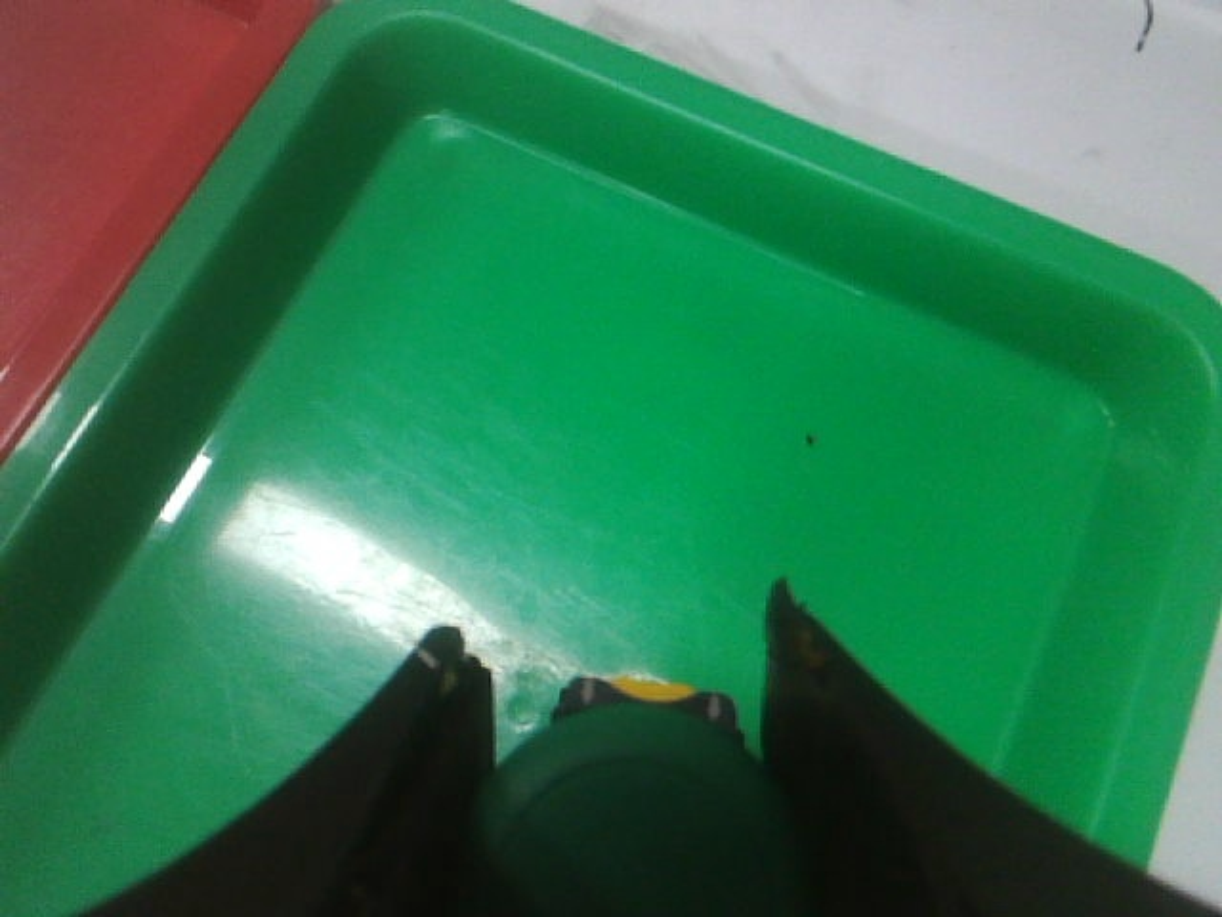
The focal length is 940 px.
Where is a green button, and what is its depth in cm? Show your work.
Pixel: (631, 812)
Opposite edges: (480, 809), (787, 809)
Size in the image = 787 - 480 = 307 px
Physical size ≈ 3.1 cm
Distance from the camera = focal length × physical size / size in the image = 940 × 3.1 / 307 = 9.5 cm
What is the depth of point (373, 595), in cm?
23.9
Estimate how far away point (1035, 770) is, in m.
0.22
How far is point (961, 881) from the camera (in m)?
0.06
